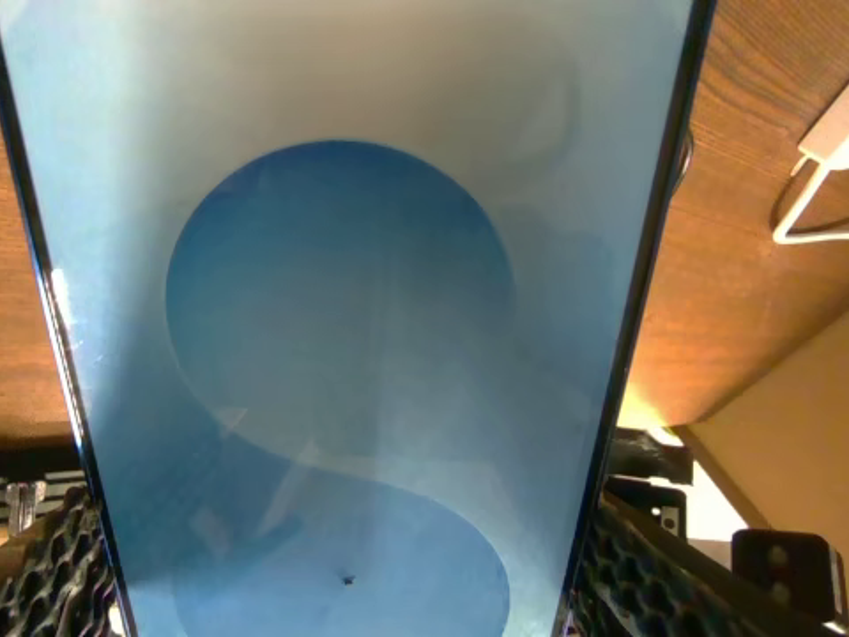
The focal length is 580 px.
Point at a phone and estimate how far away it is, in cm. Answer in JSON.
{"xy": [344, 186], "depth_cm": 6.8}
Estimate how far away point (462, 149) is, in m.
0.066
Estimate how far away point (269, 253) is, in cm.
7.1
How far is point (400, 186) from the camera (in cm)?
6.8
